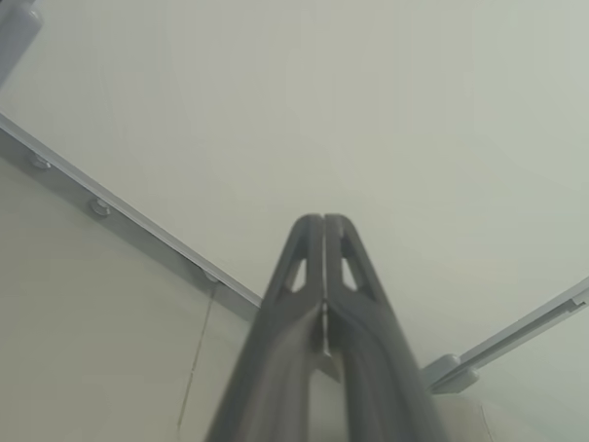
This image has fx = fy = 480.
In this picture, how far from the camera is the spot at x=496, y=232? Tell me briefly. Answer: About 808 millimeters from the camera.
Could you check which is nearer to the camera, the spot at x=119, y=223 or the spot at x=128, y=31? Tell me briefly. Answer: The spot at x=128, y=31 is in front.
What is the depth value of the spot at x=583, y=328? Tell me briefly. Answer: It's 930 millimeters away.
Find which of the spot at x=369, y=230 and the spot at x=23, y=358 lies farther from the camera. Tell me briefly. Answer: the spot at x=369, y=230
